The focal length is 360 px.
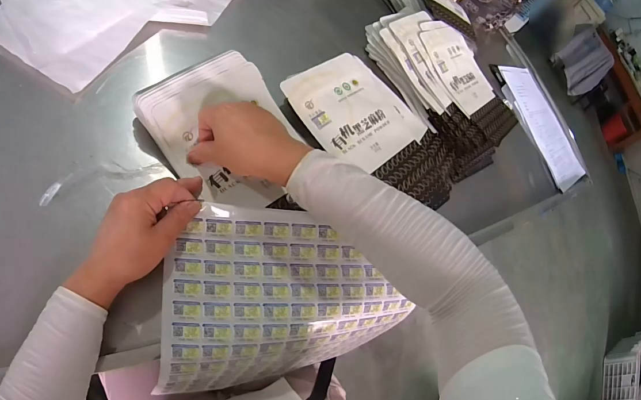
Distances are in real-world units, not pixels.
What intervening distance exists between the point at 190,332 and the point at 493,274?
0.873 feet

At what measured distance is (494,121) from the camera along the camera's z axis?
1.836 ft

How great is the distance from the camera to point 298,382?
44.2 centimetres

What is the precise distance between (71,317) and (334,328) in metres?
0.253

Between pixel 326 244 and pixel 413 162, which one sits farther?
pixel 413 162

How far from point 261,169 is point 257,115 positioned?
64mm

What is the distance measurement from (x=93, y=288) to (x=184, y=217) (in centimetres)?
10.4

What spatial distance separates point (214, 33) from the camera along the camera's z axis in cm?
45.5

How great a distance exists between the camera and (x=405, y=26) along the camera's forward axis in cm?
52.1

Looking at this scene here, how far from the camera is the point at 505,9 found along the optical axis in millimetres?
766

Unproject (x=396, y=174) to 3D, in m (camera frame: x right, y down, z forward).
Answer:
(0.097, -0.033, 0.445)

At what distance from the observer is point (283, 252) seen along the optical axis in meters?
0.347

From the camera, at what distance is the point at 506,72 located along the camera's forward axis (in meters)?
0.709

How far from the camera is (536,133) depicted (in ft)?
2.290

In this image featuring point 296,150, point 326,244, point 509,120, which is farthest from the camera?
point 509,120

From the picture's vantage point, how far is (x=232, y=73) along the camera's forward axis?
0.378 m

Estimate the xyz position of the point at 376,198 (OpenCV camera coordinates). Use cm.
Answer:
(4.5, -0.2, 28.3)

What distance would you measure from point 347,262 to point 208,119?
0.664 ft

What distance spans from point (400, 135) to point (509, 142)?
1119mm

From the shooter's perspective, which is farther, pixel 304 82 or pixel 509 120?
pixel 509 120

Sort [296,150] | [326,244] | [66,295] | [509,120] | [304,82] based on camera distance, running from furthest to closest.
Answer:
[509,120] > [304,82] > [326,244] > [296,150] > [66,295]

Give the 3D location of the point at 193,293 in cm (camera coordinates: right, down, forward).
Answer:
(-11.3, 8.5, 29.6)

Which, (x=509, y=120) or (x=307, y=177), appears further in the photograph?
(x=509, y=120)
